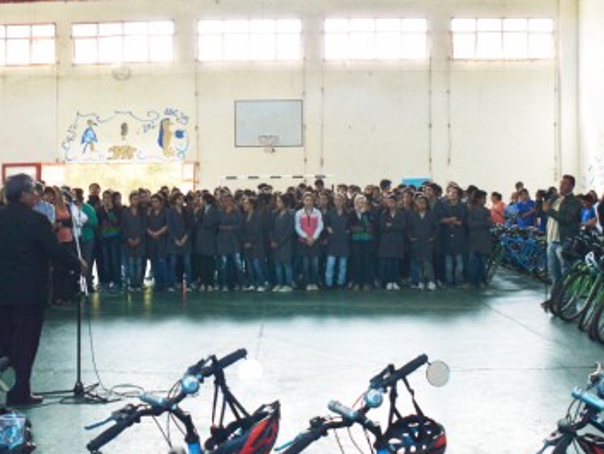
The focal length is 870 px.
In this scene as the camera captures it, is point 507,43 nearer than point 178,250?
No

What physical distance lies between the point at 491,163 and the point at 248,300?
1120 cm

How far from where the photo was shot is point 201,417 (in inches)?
229

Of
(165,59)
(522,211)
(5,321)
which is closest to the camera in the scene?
(5,321)

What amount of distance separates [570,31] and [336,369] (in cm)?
1667

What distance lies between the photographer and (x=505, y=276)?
1555 centimetres

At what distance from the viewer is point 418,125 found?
21.7m

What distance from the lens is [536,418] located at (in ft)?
19.4

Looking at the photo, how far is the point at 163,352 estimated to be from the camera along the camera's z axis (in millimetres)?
8196

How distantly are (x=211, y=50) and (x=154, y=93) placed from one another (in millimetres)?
1777

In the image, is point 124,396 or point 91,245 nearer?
point 124,396

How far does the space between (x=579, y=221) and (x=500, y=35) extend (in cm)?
1214

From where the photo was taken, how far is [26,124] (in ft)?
70.9

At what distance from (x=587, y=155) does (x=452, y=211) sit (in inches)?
339

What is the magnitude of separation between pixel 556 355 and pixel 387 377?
5.58 m

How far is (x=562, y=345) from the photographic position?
863 cm

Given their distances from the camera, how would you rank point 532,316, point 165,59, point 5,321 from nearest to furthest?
point 5,321 < point 532,316 < point 165,59

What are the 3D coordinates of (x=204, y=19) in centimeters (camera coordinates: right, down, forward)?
(-244, -518, 2157)

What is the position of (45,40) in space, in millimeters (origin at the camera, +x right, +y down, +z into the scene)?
(-6510, -4731, 21678)

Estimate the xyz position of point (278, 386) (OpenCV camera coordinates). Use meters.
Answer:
(-0.19, 1.25, 6.81)

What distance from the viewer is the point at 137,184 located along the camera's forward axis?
2157cm

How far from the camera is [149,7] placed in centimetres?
2151

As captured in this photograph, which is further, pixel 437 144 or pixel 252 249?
pixel 437 144
